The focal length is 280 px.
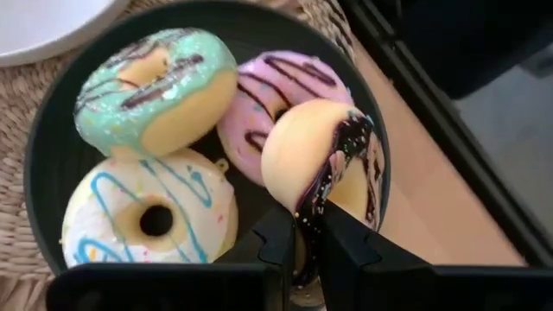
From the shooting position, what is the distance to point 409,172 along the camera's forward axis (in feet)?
0.710

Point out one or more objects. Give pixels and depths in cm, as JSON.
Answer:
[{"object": "black plate", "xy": [52, 137], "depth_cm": 14.8}, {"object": "chocolate donut", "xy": [324, 164], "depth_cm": 9.0}, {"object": "pink donut", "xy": [281, 95], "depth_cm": 14.6}, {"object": "white donut", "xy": [149, 218], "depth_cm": 14.3}, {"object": "mint-green donut", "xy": [155, 86], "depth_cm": 12.5}]

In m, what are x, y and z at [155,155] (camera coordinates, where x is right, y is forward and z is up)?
(-0.058, 0.131, 0.001)

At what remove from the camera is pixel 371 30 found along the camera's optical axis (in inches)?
8.81

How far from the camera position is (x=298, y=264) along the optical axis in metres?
0.088

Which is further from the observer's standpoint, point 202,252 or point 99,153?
point 99,153

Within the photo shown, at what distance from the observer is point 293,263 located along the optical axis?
7.7cm

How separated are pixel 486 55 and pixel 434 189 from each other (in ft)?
0.435

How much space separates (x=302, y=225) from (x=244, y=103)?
0.267ft

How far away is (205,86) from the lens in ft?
0.422

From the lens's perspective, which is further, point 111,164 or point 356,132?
point 111,164

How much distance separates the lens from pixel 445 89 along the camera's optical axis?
0.230m

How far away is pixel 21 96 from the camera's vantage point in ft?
0.581

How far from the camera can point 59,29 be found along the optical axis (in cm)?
18.2

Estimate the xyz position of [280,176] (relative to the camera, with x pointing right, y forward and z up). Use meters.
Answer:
(0.001, 0.096, -0.006)

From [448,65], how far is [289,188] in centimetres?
21.7

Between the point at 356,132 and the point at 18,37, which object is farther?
the point at 18,37

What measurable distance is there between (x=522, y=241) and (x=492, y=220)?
2.7 cm
